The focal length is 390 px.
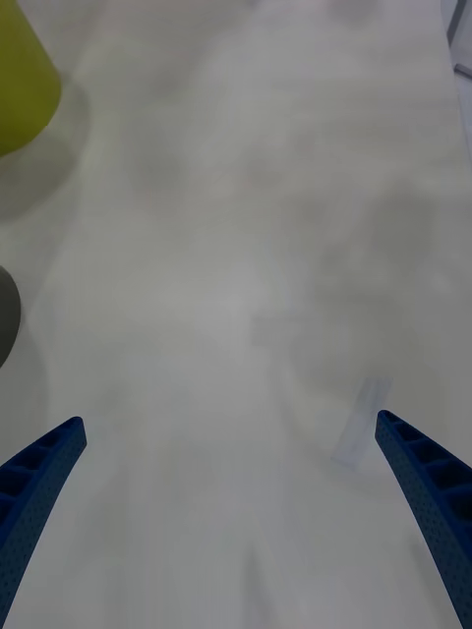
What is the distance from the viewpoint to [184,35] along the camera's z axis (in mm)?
449

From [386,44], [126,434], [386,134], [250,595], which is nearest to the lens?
[250,595]

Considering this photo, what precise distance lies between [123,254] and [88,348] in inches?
3.82

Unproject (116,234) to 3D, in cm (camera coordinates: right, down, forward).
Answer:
(-11.9, -8.3, 38.7)

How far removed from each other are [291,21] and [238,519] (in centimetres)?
50.2

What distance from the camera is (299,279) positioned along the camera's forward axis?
33.5 centimetres

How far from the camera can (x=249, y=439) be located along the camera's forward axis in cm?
30.4

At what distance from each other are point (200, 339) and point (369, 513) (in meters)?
0.18

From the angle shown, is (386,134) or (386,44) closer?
(386,134)

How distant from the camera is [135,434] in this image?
1.061ft

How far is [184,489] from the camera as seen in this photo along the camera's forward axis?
0.30m

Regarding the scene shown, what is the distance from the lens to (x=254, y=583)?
27.5 cm

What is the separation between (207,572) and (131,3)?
63.1cm

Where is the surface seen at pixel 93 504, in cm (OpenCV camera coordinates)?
(-11.5, 15.4, 31.4)

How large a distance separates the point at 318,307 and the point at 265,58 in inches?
11.38

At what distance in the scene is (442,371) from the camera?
29.1cm

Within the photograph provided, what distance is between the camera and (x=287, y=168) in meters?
0.37

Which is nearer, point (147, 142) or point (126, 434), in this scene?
point (126, 434)

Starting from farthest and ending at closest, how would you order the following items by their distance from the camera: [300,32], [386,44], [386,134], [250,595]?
[300,32]
[386,44]
[386,134]
[250,595]

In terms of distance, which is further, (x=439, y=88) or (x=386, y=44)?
(x=386, y=44)

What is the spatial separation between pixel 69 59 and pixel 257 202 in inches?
13.11

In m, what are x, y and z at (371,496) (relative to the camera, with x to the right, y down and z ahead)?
(0.098, 0.130, 0.276)

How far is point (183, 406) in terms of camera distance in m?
0.32
